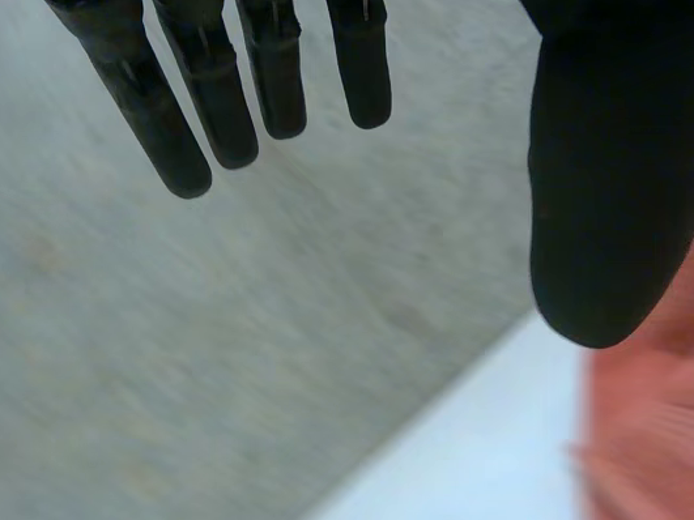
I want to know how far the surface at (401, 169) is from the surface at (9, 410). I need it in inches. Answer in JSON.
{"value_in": 20.1}
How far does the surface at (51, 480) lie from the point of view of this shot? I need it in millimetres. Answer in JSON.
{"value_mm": 522}
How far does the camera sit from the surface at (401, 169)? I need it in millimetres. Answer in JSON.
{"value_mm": 664}
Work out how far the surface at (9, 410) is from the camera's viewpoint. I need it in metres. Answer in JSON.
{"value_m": 0.522}
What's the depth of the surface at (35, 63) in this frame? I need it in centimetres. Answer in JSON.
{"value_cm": 57.3}
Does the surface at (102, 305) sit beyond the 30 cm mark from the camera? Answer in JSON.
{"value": true}
